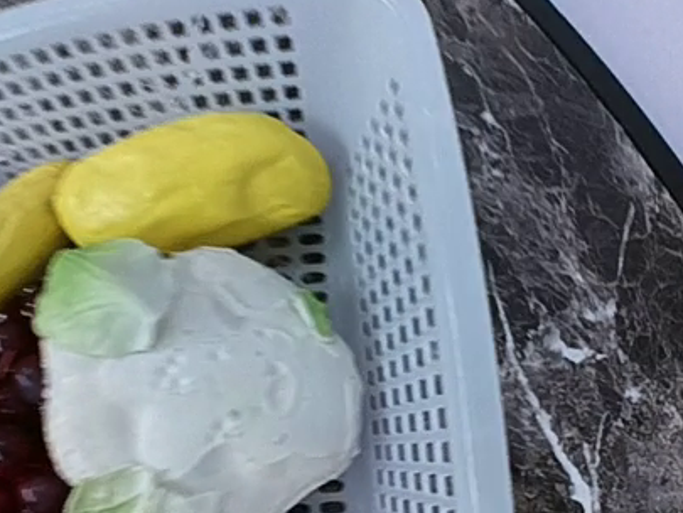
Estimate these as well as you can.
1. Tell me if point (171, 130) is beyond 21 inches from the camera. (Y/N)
N
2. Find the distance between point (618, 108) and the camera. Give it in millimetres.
around 307 millimetres
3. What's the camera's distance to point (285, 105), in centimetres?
around 24.9 centimetres
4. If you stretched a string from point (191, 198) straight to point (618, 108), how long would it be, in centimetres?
around 24.6 centimetres
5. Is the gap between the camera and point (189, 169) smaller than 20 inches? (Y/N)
Y
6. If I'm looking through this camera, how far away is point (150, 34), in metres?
around 0.212 metres
